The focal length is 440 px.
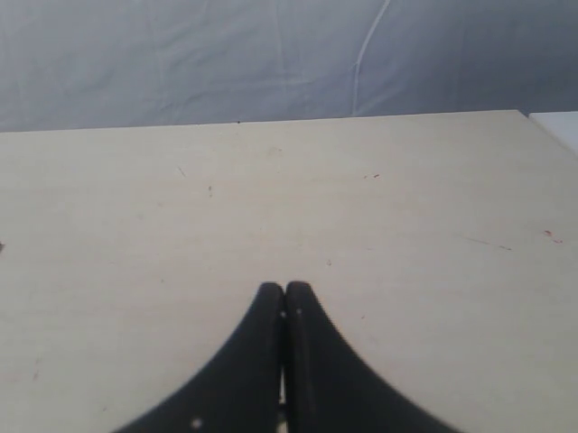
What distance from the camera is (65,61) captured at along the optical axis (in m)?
0.724

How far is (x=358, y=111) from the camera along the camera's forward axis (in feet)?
2.429

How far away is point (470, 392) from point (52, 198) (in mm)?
452

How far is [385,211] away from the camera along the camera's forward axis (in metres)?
0.453

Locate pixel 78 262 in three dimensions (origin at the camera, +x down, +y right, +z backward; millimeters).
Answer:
(59, -191, -408)

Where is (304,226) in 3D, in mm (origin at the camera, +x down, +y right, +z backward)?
(28, 17, -438)

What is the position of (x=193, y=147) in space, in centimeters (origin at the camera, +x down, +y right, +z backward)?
(-6.7, -12.4, -58.6)

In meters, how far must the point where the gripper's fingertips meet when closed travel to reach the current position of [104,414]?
0.230

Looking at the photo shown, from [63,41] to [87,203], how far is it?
1.190 feet

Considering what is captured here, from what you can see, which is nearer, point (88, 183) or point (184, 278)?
point (184, 278)

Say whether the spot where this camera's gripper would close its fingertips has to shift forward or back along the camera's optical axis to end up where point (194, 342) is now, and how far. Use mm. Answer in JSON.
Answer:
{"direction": "forward", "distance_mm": 210}

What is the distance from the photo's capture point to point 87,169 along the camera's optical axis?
550 millimetres

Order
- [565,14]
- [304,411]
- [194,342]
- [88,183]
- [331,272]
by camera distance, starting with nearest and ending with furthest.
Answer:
[304,411], [194,342], [331,272], [88,183], [565,14]

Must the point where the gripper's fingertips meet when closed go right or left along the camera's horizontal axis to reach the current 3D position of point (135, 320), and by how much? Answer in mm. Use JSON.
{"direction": "left", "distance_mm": 118}

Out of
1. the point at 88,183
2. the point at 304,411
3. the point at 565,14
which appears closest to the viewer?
the point at 304,411

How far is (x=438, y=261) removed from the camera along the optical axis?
39.0 centimetres

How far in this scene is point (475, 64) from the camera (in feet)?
2.274

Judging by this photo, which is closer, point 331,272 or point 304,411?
point 304,411

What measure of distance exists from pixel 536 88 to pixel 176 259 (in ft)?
2.031

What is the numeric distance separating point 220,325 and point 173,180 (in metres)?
0.229

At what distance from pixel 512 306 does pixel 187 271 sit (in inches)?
10.48

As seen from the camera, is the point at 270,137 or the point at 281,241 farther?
the point at 270,137

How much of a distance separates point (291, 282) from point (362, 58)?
0.458 m

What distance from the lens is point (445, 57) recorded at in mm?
692

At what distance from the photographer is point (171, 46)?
2.319 ft

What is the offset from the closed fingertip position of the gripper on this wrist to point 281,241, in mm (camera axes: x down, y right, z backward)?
(9, -6, -301)

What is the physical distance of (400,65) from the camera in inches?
27.64
